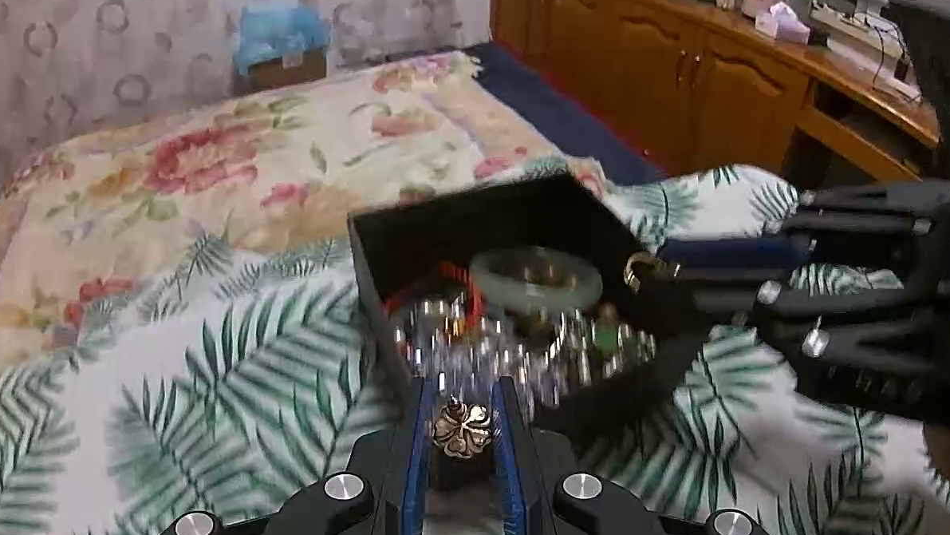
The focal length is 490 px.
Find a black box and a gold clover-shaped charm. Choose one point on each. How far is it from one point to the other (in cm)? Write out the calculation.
Black box: pixel (399, 243), depth ≈ 24.9 cm
Gold clover-shaped charm: pixel (461, 427), depth ≈ 12.2 cm
Difference in the image plane ≈ 6.3 cm
Depth difference = 24.9 - 12.2 = 12.7 cm
Total distance = sqrt(difference in the image plane^2 + depth difference^2) = sqrt(6.3^2 + 12.7^2) = 14.2 cm
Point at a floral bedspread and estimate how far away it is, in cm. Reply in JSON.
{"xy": [222, 381], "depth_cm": 22.6}
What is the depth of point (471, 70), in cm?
130.2
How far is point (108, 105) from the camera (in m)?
1.492
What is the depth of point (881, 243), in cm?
13.7
